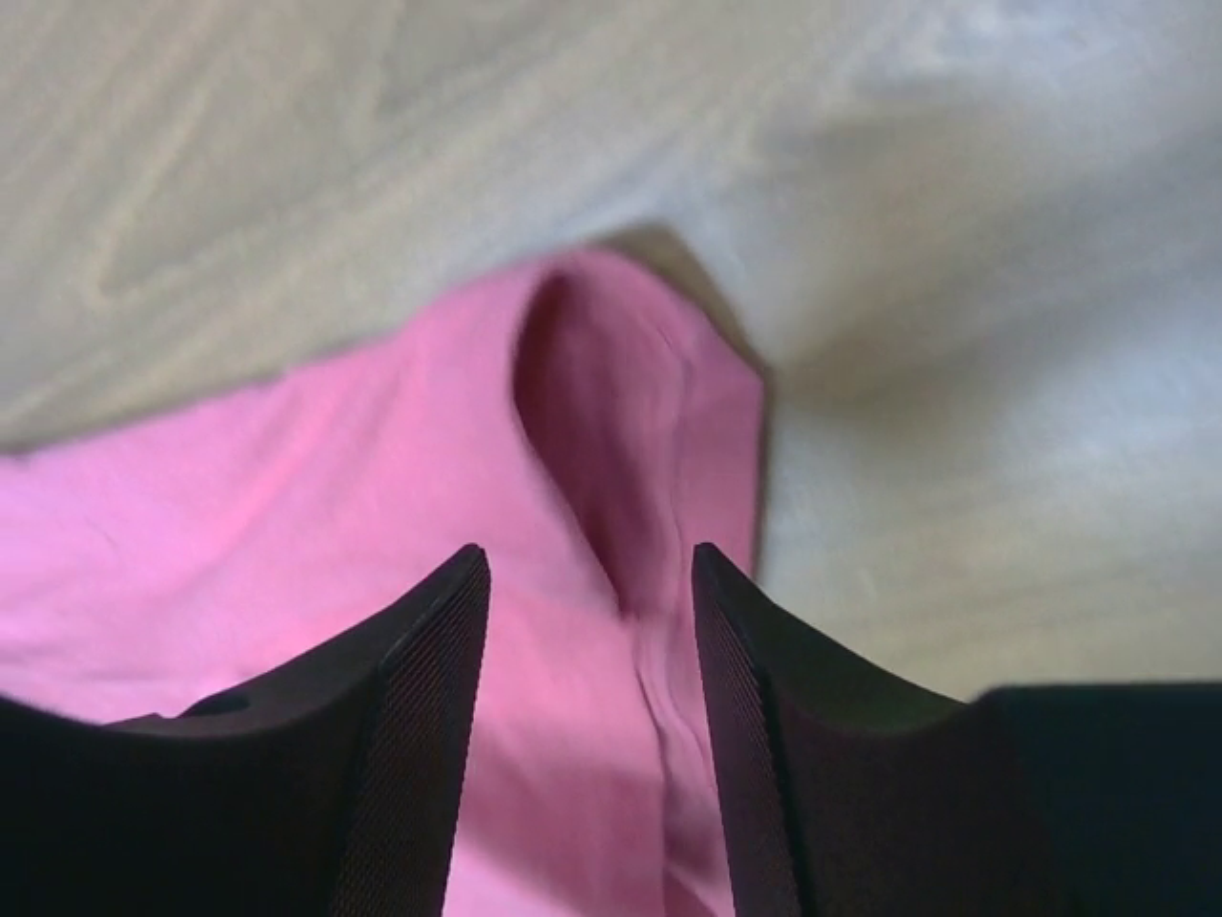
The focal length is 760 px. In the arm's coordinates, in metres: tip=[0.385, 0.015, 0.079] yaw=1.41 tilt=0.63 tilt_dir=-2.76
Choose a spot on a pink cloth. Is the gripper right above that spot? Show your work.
Pink cloth: pixel (562, 419)
Going straight down, the gripper lands at: (670, 470)
Offset right in the picture: about -0.028 m
Offset up in the picture: about 0.013 m
Picture right, in the arm's axes = (cos(yaw), sin(yaw)) = (cos(1.41), sin(1.41)) = (0.160, 0.987)
Picture up, in the arm's axes = (-sin(yaw), cos(yaw)) = (-0.987, 0.160)
Move = offset right * picture right + offset up * picture up = -0.028 * (0.160, 0.987) + 0.013 * (-0.987, 0.160) = (-0.017, -0.026) m
New position = tip + move = (0.385, 0.015) + (-0.017, -0.026) = (0.368, -0.011) m
Distance to move = sqrt((-0.017)^2 + (-0.026)^2) = 0.031 m
Lined up (within 0.02 m)? 0.031 >= 0.02, so no
